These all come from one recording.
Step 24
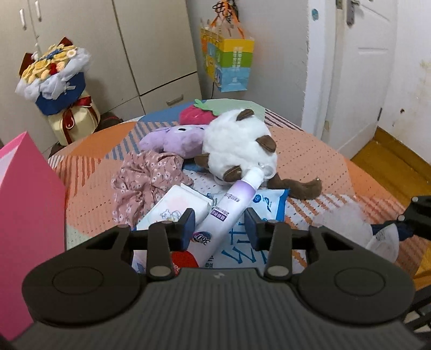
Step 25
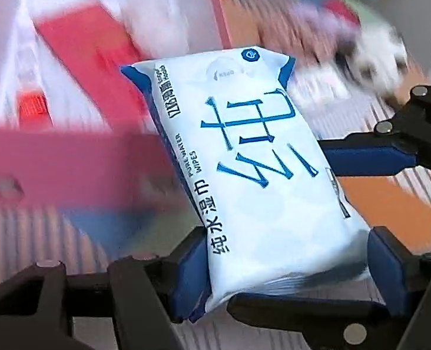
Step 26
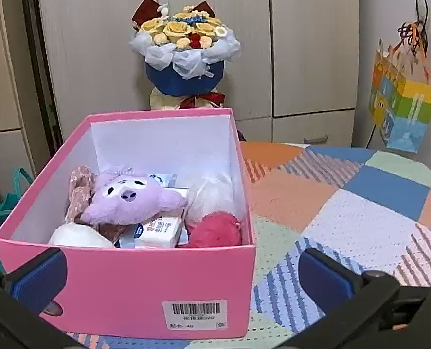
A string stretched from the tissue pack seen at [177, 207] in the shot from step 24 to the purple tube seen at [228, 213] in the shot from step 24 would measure 0.047 metres.
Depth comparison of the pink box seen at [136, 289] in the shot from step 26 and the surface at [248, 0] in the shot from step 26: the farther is the surface at [248, 0] in the shot from step 26.
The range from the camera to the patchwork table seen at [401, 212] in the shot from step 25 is 0.423 metres.
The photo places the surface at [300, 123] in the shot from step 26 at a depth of 1.266 metres.
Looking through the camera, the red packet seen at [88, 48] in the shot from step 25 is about 0.433 metres away.
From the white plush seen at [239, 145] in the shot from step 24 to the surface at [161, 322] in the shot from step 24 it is 0.158 metres.
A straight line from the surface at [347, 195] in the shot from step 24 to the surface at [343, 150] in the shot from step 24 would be 0.866 metres long.
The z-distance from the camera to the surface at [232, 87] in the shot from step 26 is 1.149 metres.
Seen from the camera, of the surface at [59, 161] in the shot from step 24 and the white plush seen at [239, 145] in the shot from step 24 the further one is the surface at [59, 161] in the shot from step 24.
